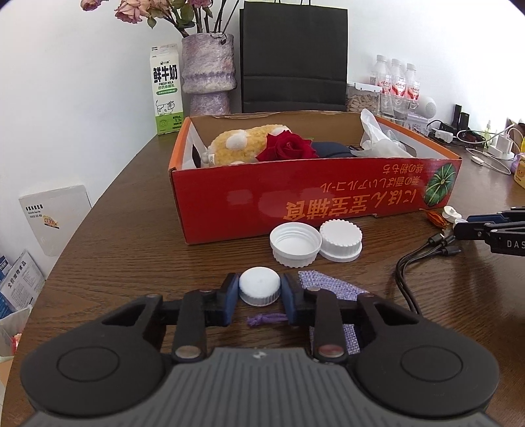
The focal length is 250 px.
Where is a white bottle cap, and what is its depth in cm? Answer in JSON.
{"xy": [259, 283], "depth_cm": 14.5}
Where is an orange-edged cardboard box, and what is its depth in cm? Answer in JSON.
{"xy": [238, 200], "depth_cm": 19.0}
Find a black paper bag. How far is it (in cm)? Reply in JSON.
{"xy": [294, 48], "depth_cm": 46.7}
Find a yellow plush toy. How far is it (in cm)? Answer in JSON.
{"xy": [239, 146], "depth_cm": 24.6}
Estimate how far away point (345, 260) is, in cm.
19.0
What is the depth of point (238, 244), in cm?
21.1
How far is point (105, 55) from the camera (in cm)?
48.1
